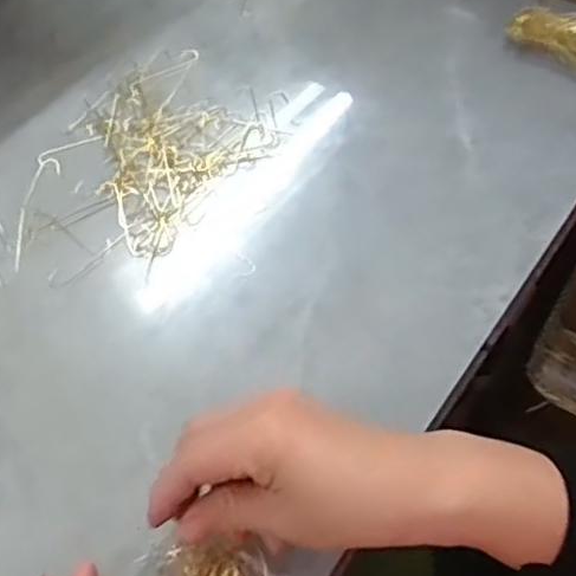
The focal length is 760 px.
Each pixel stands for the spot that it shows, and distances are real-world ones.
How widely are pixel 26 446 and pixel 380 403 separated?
20.3 cm

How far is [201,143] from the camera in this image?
1.760 feet

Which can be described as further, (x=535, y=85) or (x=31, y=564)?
(x=535, y=85)

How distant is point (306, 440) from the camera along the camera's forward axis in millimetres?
344

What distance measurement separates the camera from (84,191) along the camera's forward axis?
513mm

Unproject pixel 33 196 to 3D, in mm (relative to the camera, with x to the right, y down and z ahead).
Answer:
(-175, -63, 509)

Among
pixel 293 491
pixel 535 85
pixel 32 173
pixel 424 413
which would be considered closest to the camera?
pixel 293 491

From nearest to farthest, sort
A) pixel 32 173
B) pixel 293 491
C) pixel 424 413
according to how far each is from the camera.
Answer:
1. pixel 293 491
2. pixel 424 413
3. pixel 32 173

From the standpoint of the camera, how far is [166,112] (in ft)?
1.804

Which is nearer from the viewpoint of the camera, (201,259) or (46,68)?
(201,259)

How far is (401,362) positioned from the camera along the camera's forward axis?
1.522 feet

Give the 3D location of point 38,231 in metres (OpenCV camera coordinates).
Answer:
(-0.167, -0.038, 0.496)

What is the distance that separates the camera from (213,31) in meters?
0.600

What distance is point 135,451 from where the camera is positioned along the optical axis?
428mm

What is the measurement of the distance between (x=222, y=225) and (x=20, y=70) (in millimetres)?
215

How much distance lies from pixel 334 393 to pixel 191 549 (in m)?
0.127

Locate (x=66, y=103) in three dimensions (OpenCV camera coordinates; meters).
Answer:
(-0.167, -0.139, 0.552)

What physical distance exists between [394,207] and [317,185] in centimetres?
5.5

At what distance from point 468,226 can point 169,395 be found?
0.233 m

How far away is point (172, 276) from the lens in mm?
481

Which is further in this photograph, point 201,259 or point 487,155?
point 487,155

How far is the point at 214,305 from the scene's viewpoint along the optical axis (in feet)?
1.548

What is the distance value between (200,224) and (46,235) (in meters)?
0.102
